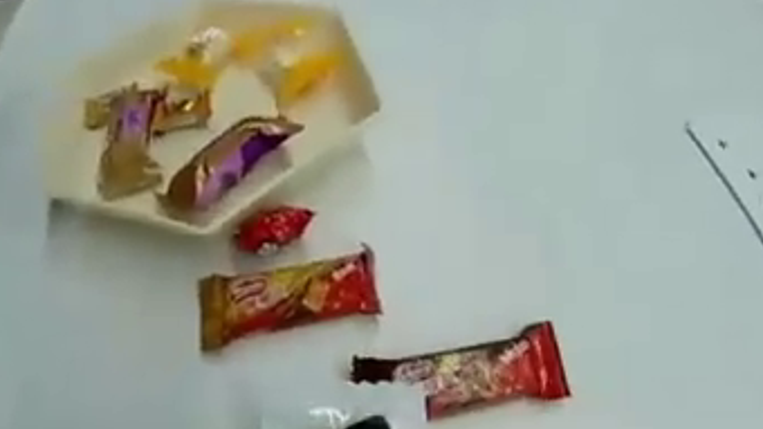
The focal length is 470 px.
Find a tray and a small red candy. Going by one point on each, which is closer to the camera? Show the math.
Tray: at (333, 115), depth: about 27.4 cm
Small red candy: at (272, 227), depth: about 22.5 cm
Comparison: 22.5 < 27.4
Closer to the camera: small red candy
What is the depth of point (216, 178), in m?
0.235
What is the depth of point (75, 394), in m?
0.201
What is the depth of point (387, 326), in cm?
22.0
